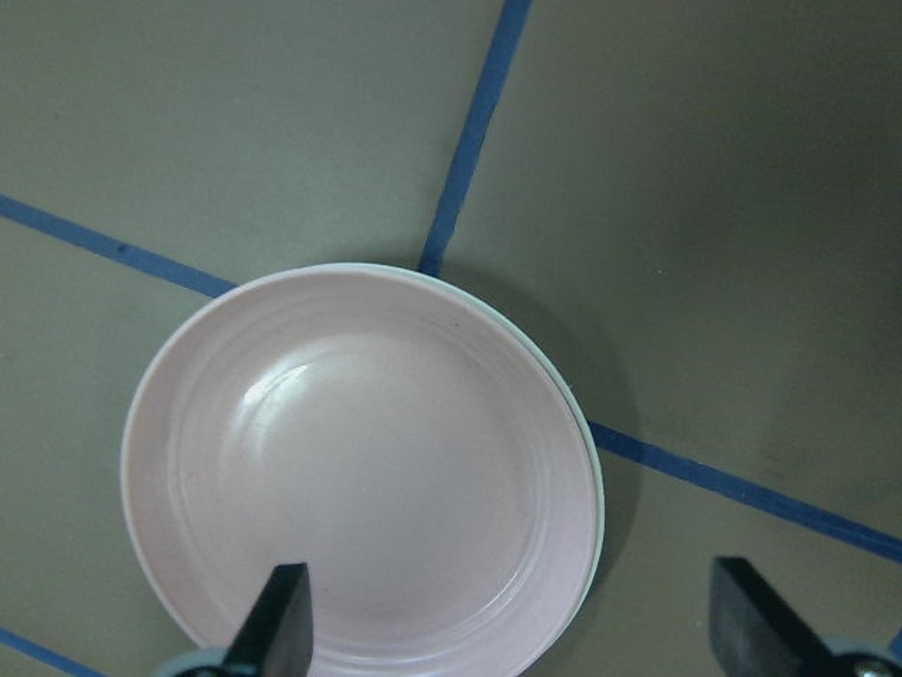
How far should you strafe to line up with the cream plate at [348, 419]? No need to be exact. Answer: 6 cm to the left
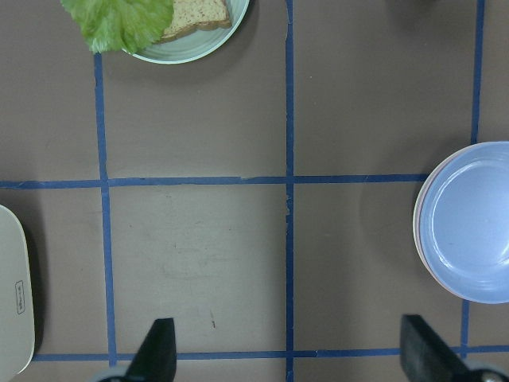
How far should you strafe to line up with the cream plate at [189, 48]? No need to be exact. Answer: 10 cm to the left
